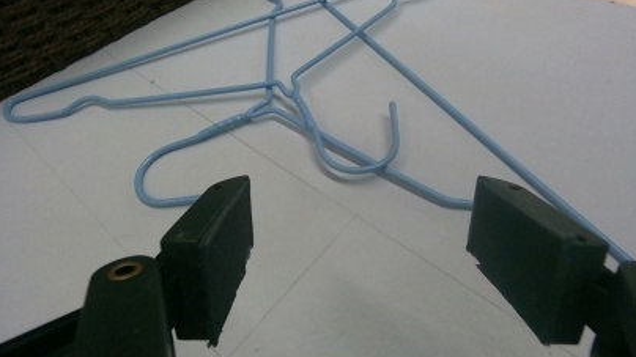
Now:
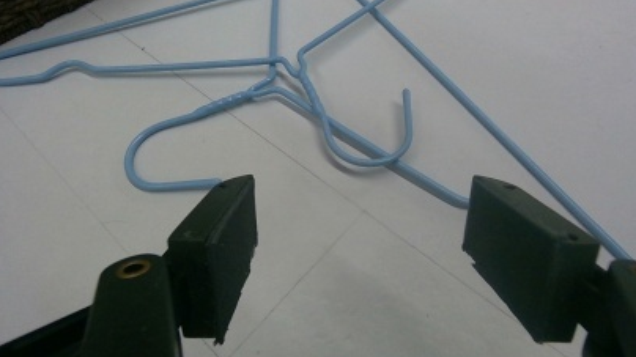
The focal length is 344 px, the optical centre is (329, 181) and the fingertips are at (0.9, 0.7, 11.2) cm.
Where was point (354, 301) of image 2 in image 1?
[348, 299]
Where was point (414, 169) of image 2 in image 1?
[403, 174]
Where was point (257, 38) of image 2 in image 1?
[255, 66]
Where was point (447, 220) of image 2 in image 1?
[438, 221]
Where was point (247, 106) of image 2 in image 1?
[247, 126]
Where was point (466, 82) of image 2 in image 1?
[451, 93]
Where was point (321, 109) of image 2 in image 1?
[313, 124]
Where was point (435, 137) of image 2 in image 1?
[422, 144]
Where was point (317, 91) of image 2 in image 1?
[309, 109]
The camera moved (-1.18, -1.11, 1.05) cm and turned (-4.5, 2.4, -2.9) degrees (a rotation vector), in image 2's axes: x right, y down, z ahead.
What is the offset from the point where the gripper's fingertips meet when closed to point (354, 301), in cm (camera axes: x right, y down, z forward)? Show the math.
In image 1: (348, 299)
Lens distortion: small
With the camera's turn undone = (348, 299) rotated by (4.5, -2.4, 2.9) degrees = (328, 270)
Disparity in y = 270 - 301 = -31 px
Pixels from centre = 270 - 181 = 89 px
Depth = (focal length * move down - pixels from centre * move ahead) / disparity = (344 * (-1.11) - 89 * 1.05) / (-31) = (-381.84 - 93.45) / (-31) = -475.29 / (-31) = 15.3 cm
Right of the camera = (x - centre x) * depth / focal length = (354 - 329) * 15.3 / 344 = 1.1 cm
Down from the camera = (y - centre y) * depth / focal length = (301 - 181) * 15.3 / 344 = 5.3 cm
From the fingertips = (right, down, depth) - fingertips = (1.1, 5.3, 15.3) - (0.9, 0.7, 11.2) = (0.2, 4.6, 4.1) cm
Is that point where the fingertips would close? no
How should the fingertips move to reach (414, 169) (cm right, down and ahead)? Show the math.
In image 1: (403, 174)
Lens distortion: small
With the camera's turn undone = (403, 174) rotated by (4.5, -2.4, 2.9) degrees = (389, 150)
Disparity in x = 389 - 414 = -25 px
Pixels from centre = 389 - 329 = 60 px
Depth = (focal length * move right - pixels from centre * move ahead) / disparity = (344 * (-1.18) - 60 * 1.05) / (-25) = (-405.92 - 63) / (-25) = -468.92 / (-25) = 18.8 cm
Right of the camera = (x - centre x) * depth / focal length = (414 - 329) * 18.8 / 344 = 4.6 cm
Down from the camera = (y - centre y) * depth / focal length = (169 - 181) * 18.8 / 344 = -0.7 cm
From the fingertips = (right, down, depth) - fingertips = (4.6, -0.7, 18.8) - (0.9, 0.7, 11.2) = (3.7, -1.4, 7.6) cm
Is that point where the fingertips would close? no
